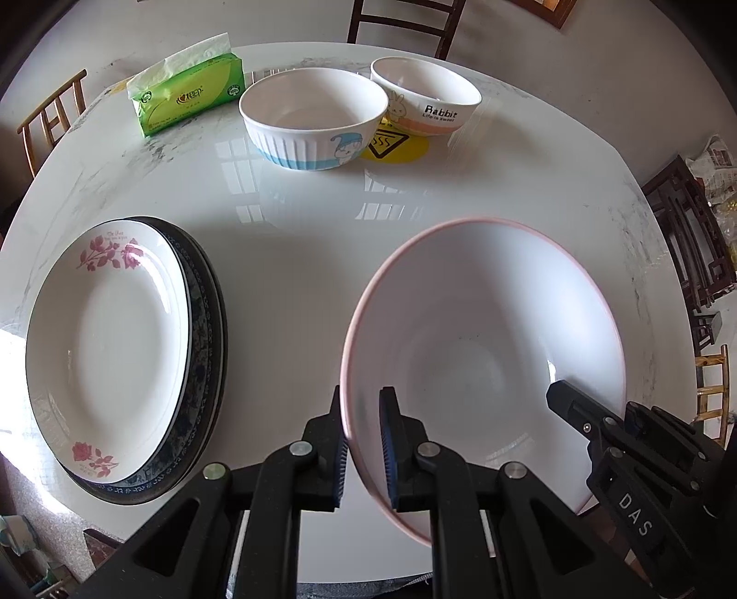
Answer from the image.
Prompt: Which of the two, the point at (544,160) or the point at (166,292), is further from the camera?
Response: the point at (544,160)

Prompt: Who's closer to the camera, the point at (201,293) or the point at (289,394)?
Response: the point at (201,293)

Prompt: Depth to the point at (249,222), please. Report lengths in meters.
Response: about 0.192 m

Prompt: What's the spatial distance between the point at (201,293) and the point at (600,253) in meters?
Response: about 0.410 m

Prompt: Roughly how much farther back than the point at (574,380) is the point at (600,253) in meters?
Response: about 0.120 m

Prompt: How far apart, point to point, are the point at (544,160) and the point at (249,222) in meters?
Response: about 0.383 m

